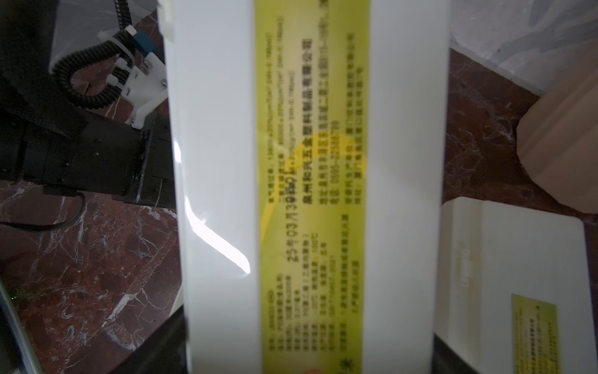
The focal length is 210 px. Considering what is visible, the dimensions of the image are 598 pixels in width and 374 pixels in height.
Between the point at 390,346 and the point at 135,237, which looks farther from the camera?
the point at 135,237

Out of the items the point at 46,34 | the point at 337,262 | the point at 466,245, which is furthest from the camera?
the point at 466,245

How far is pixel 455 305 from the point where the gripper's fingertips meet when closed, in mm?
164

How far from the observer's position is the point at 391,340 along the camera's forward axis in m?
0.063

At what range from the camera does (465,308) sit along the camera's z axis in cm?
17.1

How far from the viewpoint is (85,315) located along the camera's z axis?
0.277 meters

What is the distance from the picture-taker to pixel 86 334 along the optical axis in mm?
270

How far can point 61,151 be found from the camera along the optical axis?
0.139m

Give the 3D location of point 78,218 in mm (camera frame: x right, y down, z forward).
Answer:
(-321, 42, 316)

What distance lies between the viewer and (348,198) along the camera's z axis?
0.191 feet

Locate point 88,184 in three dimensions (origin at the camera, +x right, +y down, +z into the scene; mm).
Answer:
(-150, -2, 154)

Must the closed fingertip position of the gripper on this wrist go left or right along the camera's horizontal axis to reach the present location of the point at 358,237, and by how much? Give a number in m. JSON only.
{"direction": "right", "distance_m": 0.018}

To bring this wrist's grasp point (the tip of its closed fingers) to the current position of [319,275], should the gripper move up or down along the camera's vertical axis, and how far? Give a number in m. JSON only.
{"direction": "up", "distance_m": 0.027}

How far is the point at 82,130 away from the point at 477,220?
31.7 cm

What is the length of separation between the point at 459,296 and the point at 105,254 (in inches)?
16.60

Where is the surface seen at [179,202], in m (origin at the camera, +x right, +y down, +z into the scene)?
(-0.032, 0.004, 0.060)

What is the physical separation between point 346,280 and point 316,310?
1.3 cm

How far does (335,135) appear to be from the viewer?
56 millimetres

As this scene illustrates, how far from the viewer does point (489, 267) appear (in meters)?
0.170

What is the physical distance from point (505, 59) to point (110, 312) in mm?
670

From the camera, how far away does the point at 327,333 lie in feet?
0.207

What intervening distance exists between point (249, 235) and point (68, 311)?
0.388m

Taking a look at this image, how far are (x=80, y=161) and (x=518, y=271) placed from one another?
0.339 metres

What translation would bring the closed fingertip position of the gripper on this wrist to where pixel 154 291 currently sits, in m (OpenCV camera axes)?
(-0.182, 0.076, 0.181)

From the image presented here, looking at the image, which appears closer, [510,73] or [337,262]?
[337,262]

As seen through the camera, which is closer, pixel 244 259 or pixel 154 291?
pixel 244 259

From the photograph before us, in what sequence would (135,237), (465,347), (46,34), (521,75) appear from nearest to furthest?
(46,34), (465,347), (135,237), (521,75)
